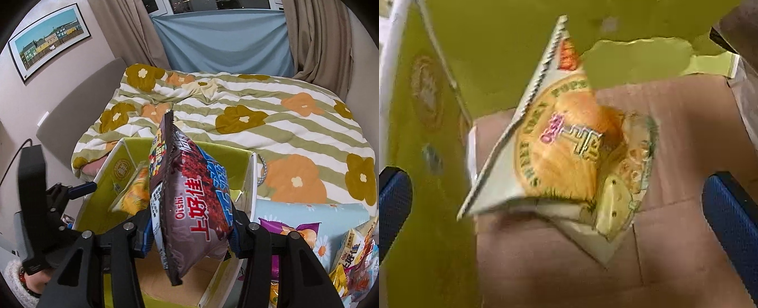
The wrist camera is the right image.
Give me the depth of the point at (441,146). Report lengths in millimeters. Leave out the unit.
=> 197
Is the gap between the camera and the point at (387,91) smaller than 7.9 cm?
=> No
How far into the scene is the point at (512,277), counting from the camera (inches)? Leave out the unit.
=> 9.0
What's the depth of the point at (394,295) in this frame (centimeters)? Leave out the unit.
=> 12.0
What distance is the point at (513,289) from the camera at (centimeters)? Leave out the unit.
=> 22.5
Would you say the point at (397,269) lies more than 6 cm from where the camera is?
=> Yes
